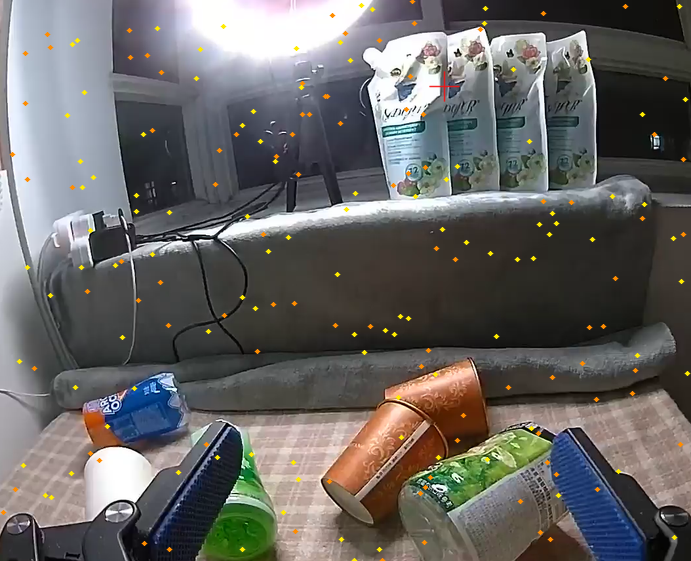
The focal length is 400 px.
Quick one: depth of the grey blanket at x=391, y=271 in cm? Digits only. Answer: 42.3
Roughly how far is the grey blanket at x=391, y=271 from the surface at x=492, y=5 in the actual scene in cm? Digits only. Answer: 102.6
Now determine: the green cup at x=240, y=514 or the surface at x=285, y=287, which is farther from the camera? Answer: surface at x=285, y=287
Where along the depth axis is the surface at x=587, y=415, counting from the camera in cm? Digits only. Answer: 33.0
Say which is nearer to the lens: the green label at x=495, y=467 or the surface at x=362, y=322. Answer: green label at x=495, y=467
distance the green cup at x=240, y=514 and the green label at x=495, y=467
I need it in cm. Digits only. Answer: 17.4
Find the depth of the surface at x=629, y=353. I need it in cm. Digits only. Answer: 33.9
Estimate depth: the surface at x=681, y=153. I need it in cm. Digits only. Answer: 94.8
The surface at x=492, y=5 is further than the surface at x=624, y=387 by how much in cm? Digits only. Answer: 58.9
